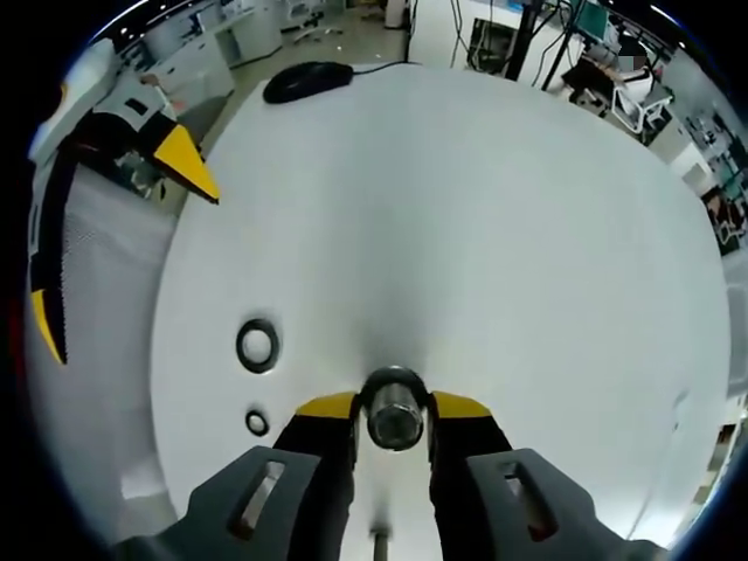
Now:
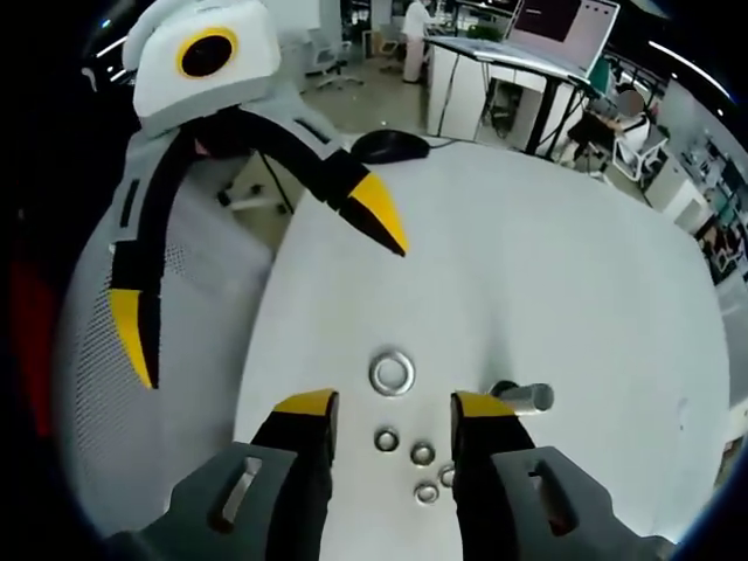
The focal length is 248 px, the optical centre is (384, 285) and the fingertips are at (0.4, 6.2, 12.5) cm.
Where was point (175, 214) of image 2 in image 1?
[77, 205]
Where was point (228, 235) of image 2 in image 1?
[128, 212]
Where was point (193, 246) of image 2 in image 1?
[98, 230]
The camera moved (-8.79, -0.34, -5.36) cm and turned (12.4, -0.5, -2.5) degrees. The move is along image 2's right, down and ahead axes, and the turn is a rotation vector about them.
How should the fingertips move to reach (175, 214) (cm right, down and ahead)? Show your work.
Same point in image 1: (77, 205)
Lens distortion: too large to triangulate
Estimated depth ≈ 14.3 cm
Right of the camera ≈ -17.0 cm
Down from the camera ≈ -5.8 cm
From the fingertips = (right, down, depth) - fingertips = (-17.0, -5.8, 14.3) - (0.4, 6.2, 12.5) = (-17.4, -12.0, 1.8) cm
If I closed now, would that point be between the fingertips? no
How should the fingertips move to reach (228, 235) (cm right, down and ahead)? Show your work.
Same point in image 1: (128, 212)
Lens distortion: too large to triangulate
Estimated depth ≈ 19.4 cm
Right of the camera ≈ -14.4 cm
Down from the camera ≈ -4.6 cm
From the fingertips = (right, down, depth) - fingertips = (-14.4, -4.6, 19.4) - (0.4, 6.2, 12.5) = (-14.8, -10.8, 6.9) cm
If I closed now, would that point be between the fingertips? no
